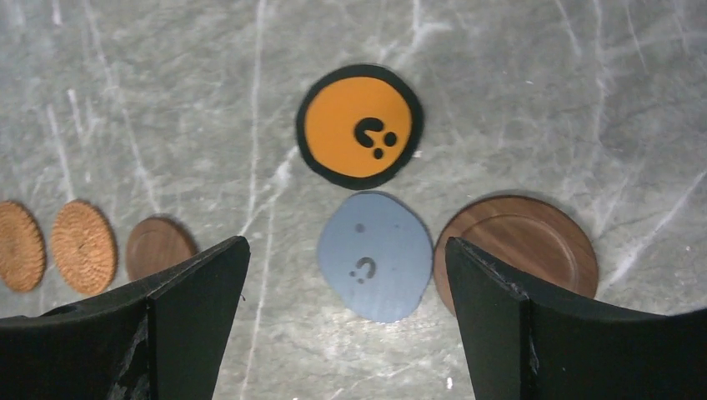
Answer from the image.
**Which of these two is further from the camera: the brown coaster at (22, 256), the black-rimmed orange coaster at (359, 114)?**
It would be the brown coaster.

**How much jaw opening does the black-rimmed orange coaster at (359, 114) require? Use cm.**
Best guess: 8.6cm.

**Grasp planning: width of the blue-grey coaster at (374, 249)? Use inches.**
Looks like 3.2in.

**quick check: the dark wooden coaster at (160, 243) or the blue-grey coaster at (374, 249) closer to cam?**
The blue-grey coaster is closest.

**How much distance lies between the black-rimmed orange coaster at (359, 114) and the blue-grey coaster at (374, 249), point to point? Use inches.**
Best guess: 3.6in.

